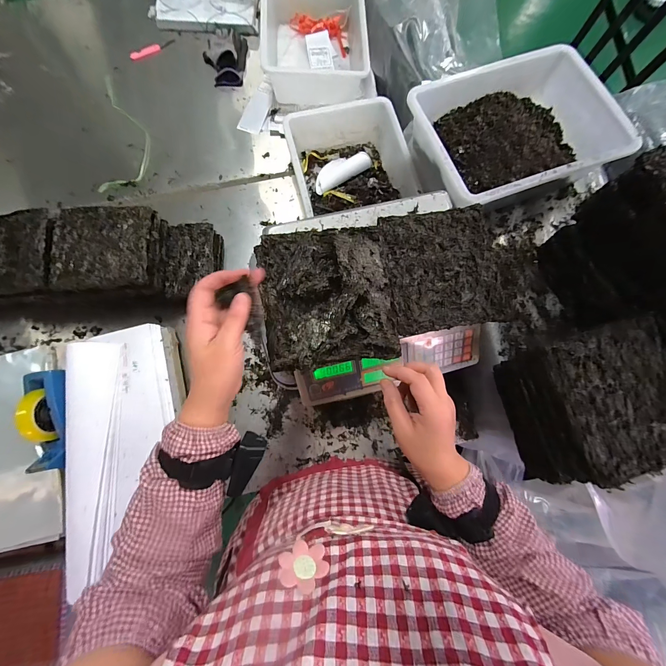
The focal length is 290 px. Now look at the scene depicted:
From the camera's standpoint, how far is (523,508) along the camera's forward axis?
0.330m

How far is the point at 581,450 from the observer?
0.401 metres

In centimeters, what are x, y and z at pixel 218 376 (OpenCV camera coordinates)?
(-11.7, 4.4, 30.1)

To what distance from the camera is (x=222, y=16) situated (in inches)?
35.58

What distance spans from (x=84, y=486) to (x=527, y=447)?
2.710ft

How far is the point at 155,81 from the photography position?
880 mm

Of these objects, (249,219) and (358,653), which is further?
(249,219)

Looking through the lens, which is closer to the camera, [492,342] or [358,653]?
[358,653]

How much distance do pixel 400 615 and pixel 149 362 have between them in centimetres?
65.7

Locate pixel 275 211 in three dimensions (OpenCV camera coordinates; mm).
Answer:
(-154, -328, 793)

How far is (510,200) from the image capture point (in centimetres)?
62.0

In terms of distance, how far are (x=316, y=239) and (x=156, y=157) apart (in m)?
0.701

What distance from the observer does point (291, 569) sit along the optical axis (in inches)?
8.99

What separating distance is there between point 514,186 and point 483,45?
80.6 cm

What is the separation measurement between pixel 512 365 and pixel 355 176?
60.1 cm

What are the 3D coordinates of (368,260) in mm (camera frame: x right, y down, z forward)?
(52, -105, 426)

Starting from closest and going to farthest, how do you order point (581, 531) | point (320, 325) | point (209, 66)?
point (320, 325) < point (581, 531) < point (209, 66)

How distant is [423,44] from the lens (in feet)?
2.495

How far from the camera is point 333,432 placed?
2.231ft

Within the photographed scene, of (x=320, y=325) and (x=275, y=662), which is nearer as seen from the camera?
(x=275, y=662)

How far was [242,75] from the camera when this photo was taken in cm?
88.8

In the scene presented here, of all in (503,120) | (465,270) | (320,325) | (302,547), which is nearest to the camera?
(302,547)

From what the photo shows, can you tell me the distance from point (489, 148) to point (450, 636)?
69.4 centimetres
